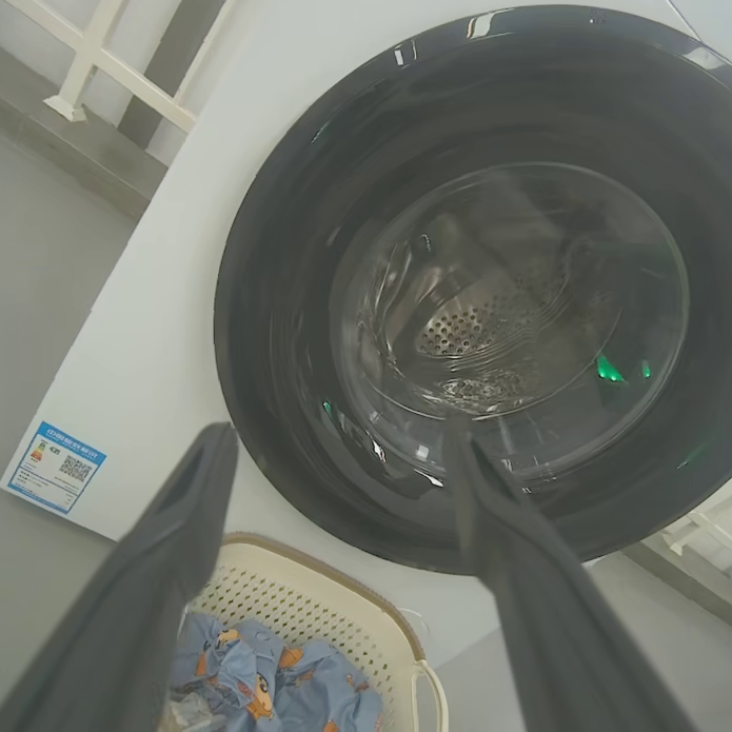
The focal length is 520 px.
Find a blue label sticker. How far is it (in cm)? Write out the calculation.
Pixel: (61, 461)
Endpoints: (26, 453), (86, 486)
Apparent size = √((86 - 26)² + (486 - 453)²) = 68 px
Physical size ≈ 6.7 cm
Distance from the camera = focal length × physical size / apparent size = 520 × 6.7 / 68 = 51.2 cm
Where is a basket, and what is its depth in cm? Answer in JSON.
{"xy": [272, 586], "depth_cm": 59.1}
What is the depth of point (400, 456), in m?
0.513
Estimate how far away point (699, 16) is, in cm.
33.4
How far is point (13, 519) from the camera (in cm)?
54.8
